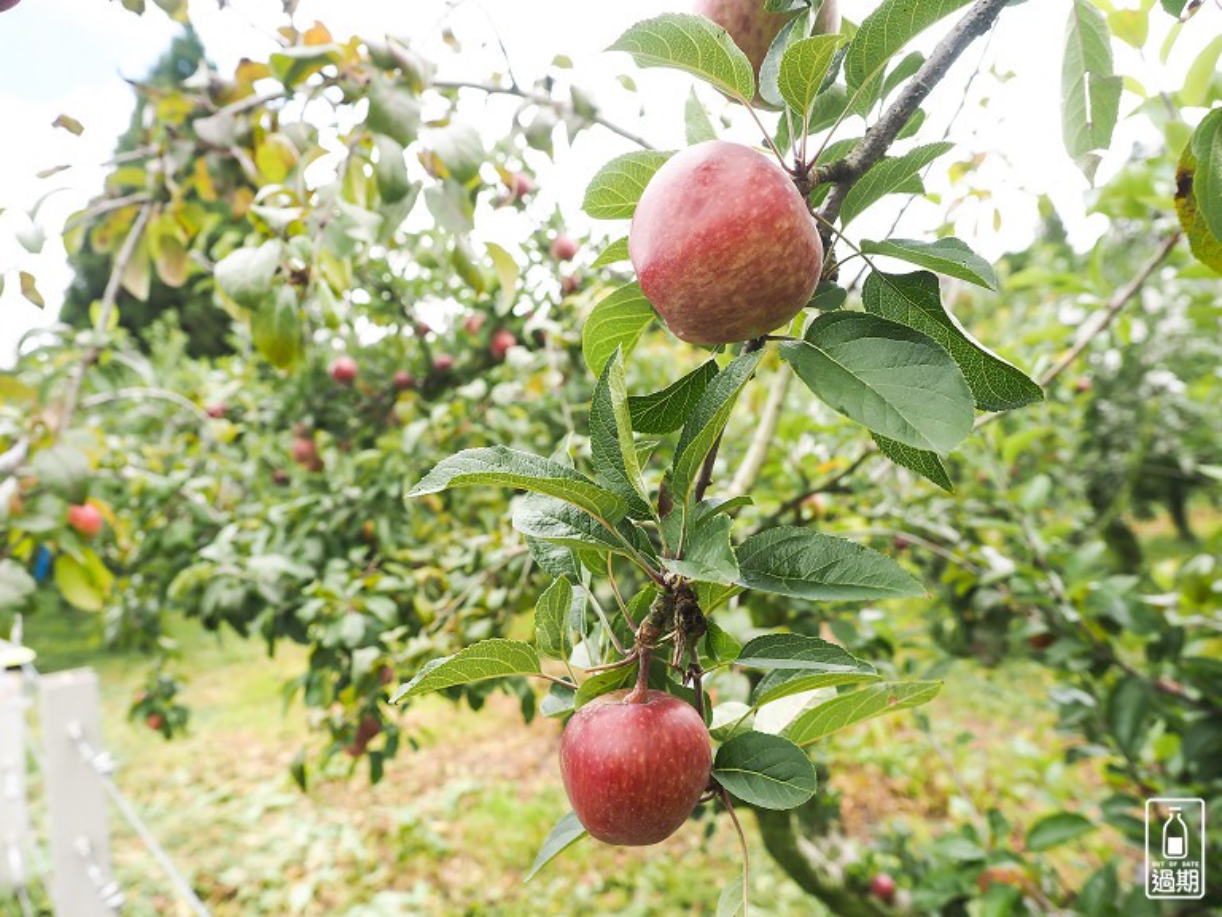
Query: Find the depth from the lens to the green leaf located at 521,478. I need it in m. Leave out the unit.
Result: 0.356
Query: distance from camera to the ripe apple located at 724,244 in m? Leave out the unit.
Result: 0.385
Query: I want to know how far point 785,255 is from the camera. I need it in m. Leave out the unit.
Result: 0.381
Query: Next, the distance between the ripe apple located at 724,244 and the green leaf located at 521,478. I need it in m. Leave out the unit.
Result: 0.124
